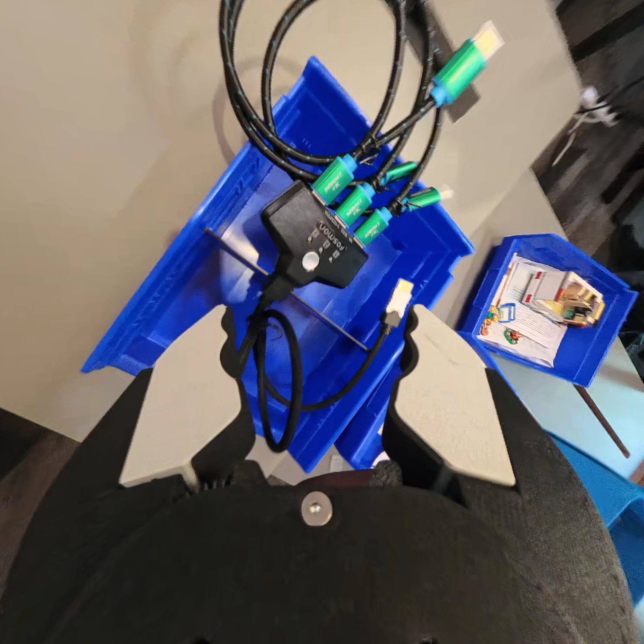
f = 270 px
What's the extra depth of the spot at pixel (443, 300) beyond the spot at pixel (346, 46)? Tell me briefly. By about 23.3 centimeters.
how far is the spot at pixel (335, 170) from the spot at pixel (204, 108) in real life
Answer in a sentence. They're about 17.8 centimeters apart.
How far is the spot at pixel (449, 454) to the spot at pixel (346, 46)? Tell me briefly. About 38.9 centimeters, straight-line.
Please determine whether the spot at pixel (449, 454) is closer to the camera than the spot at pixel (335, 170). Yes.
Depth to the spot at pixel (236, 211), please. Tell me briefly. Approximately 27.3 centimeters.
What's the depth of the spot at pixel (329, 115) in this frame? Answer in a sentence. I'd estimate 22.4 centimeters.
